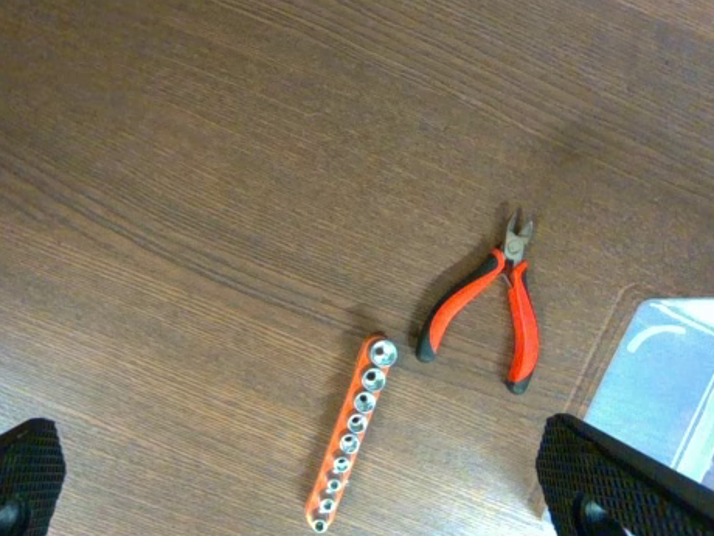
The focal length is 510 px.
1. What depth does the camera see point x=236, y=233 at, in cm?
30.8
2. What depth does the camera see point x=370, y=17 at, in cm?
32.3
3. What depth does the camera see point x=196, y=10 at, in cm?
30.7
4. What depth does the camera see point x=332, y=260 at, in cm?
31.6
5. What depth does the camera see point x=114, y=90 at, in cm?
29.8
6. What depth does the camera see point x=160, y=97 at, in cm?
30.3
